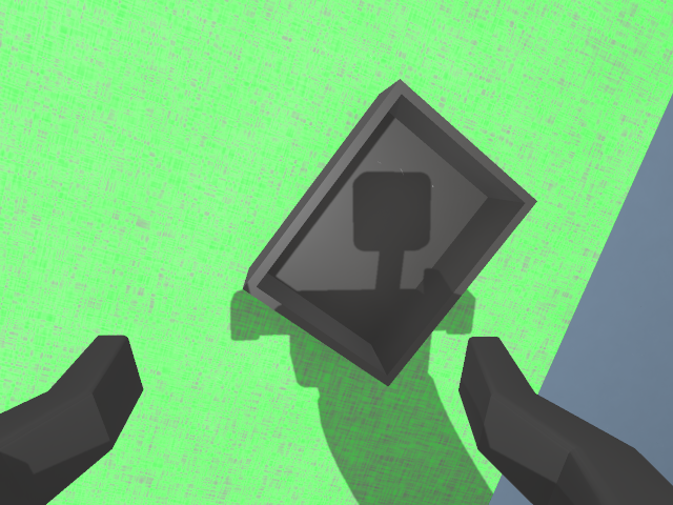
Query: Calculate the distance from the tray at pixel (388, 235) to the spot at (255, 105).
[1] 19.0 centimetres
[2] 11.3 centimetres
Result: [2]
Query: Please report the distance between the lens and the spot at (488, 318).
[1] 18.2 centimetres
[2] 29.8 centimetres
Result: [2]
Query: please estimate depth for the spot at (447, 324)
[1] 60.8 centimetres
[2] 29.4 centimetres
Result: [2]
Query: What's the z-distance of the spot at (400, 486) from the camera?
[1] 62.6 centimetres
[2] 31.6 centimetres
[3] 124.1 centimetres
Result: [2]
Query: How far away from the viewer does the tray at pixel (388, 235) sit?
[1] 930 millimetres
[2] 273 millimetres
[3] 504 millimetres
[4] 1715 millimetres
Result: [2]
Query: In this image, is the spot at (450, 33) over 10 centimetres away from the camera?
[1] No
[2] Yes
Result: [2]
